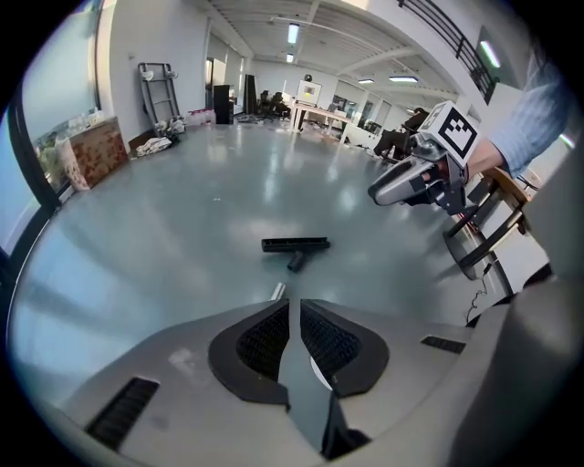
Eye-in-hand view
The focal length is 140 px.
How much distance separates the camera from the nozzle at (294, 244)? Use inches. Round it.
About 19 inches.
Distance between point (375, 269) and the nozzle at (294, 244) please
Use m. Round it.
I'd say 0.38 meters.
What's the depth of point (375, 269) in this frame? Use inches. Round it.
I'd say 21 inches.
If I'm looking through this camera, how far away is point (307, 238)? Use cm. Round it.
52 centimeters or so.
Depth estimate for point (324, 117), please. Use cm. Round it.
Close to 558 centimeters.
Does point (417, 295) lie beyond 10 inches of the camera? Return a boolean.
true
